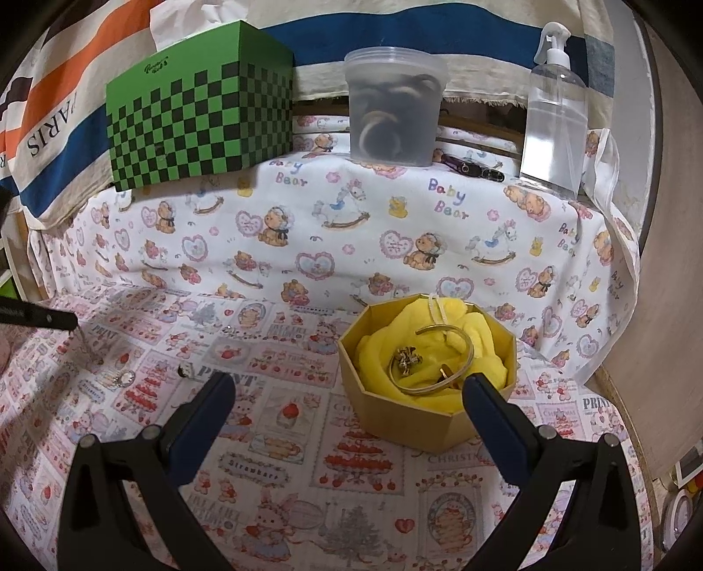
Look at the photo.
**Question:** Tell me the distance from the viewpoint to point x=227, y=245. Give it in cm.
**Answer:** 24.0 cm

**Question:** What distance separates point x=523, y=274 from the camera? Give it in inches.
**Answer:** 8.3 in

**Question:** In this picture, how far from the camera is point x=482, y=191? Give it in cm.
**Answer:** 18.3 cm

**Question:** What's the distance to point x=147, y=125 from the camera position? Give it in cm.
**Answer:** 15.3 cm

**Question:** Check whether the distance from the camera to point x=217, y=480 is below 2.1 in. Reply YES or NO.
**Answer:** NO

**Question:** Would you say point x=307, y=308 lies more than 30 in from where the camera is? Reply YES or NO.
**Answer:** NO

